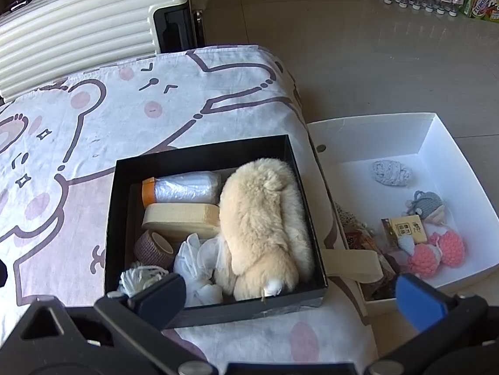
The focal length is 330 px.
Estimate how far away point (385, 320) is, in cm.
41.2
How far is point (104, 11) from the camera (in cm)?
43.9
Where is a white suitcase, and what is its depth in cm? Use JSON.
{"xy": [127, 7], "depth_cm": 45.0}
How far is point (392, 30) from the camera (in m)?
0.994
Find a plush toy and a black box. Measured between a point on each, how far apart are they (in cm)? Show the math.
Plush toy: pixel (426, 205), depth ~ 54.1 cm
Black box: pixel (225, 157), depth ~ 35.5 cm
Gap in the image plane ~ 31.5 cm
Depth gap = 54.1 - 35.5 = 18.6 cm
Total distance = sqrt(gap in the image plane**2 + depth gap**2) = sqrt(31.5**2 + 18.6**2) = 36.6 cm
